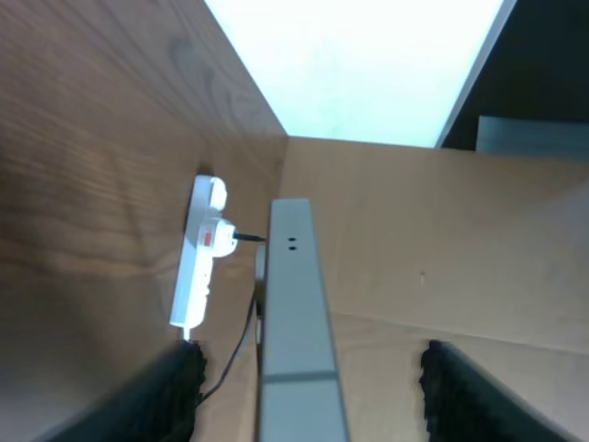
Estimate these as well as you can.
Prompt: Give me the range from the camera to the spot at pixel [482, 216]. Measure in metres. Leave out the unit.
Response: 0.854

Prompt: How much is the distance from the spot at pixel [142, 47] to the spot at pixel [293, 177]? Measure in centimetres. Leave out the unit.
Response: 59.5

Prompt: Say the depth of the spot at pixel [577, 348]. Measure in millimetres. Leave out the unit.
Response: 769

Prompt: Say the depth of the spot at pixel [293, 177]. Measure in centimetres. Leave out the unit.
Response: 97.9

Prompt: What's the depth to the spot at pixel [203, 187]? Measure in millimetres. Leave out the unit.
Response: 550

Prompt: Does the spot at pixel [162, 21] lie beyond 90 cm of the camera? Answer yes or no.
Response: No.

